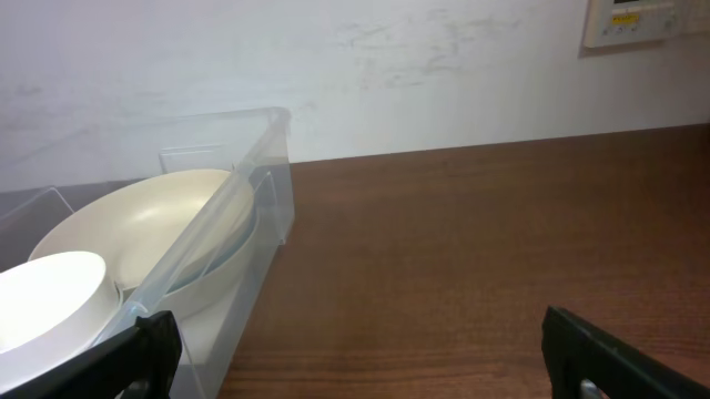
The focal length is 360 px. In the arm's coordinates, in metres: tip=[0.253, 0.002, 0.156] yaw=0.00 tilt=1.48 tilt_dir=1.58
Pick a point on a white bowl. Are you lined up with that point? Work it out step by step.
White bowl: at (60, 295)
Spot straight below the gripper: below the image
Error right in the image ≈ -0.162 m
Error up in the image ≈ 0.073 m
Image right, in the arm's axes = (cos(yaw), sin(yaw)) = (cos(0.00), sin(0.00)) = (1.000, 0.000)
Image up, in the arm's axes = (-sin(yaw), cos(yaw)) = (0.000, 1.000)
Move = error right · image right + error up · image up = -0.162 · (1.000, 0.000) + 0.073 · (0.000, 1.000) = (-0.162, 0.073) m
Goal = tip + move = (0.253, 0.002) + (-0.162, 0.073) = (0.091, 0.075) m
Length of the move = √((-0.162)² + 0.073²) = 0.178 m
Lined up (within 0.02 m)? 0.178 ≥ 0.02, so no
